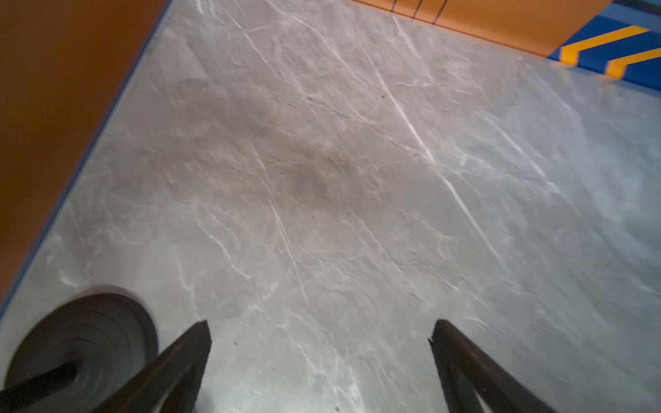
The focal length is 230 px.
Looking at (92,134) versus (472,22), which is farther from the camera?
(472,22)

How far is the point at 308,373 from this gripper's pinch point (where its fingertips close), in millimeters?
170

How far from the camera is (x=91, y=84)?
264 mm

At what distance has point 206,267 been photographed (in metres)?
0.242

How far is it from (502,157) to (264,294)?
0.346m

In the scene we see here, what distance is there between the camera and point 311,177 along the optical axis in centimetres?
27.9

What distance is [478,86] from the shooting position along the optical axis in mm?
342

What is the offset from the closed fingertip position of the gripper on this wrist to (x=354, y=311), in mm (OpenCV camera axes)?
(33, 58, 151)

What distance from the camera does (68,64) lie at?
9.52 inches

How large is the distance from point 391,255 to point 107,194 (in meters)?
0.319

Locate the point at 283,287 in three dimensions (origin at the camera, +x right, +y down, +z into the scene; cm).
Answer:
(-4.2, 8.4, 24.5)

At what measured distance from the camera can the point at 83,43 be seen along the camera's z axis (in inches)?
9.94

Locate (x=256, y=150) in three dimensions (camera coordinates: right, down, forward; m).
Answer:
(-0.081, -0.059, 0.281)

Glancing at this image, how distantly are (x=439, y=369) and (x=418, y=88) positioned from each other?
332 mm

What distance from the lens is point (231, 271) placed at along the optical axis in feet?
0.799

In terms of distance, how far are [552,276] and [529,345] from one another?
0.083m

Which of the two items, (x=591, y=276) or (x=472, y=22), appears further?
(x=472, y=22)

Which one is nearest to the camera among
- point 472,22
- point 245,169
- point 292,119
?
point 245,169

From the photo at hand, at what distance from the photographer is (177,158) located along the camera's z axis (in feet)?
0.881

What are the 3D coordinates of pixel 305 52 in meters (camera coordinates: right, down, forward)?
(-0.025, -0.198, 0.325)

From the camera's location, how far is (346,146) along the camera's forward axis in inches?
11.60

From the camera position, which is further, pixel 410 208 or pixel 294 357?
pixel 410 208

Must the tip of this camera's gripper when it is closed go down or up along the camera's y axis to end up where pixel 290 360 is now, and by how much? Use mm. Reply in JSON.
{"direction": "down", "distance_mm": 95}

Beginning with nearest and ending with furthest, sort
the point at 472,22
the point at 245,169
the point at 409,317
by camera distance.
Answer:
the point at 409,317 < the point at 245,169 < the point at 472,22

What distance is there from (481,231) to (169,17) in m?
0.489

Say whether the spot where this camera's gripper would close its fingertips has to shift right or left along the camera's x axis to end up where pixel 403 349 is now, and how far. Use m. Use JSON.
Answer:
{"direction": "right", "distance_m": 0.084}
